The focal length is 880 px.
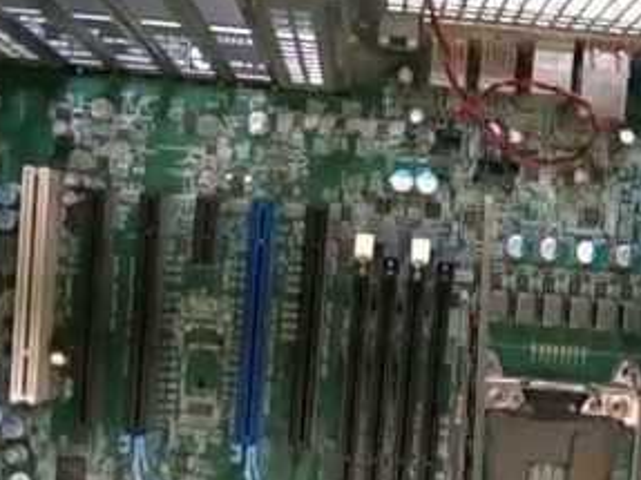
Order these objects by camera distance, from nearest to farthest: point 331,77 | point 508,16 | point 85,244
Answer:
point 508,16 → point 331,77 → point 85,244

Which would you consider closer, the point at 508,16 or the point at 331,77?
the point at 508,16

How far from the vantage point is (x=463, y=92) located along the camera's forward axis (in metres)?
0.334

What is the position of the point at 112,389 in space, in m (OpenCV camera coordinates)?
(-0.079, 0.057, 0.337)

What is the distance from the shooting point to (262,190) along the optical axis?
34.1 centimetres

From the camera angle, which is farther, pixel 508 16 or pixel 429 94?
pixel 429 94

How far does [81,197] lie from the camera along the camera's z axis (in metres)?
0.341

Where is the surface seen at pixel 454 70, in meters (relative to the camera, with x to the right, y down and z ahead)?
(0.050, -0.062, 0.331)

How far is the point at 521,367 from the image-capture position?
0.331 m

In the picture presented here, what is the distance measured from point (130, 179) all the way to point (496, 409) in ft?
0.538

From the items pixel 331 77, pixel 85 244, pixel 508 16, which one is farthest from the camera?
pixel 85 244

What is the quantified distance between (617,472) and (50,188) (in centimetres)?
23.9

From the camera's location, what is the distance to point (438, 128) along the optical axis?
0.339 meters

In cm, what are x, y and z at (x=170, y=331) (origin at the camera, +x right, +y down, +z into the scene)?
(-5.6, 3.5, 33.8)

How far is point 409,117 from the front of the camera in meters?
0.340

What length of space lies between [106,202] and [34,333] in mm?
55

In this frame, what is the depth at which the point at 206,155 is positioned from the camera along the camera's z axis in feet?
1.127

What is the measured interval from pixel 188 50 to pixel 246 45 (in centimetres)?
2.5

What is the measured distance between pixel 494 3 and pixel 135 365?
18.1 centimetres

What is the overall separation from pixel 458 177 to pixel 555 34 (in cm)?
6.2

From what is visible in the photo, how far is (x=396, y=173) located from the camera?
0.336m

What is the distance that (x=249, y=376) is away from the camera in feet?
1.080

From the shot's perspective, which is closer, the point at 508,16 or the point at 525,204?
the point at 508,16
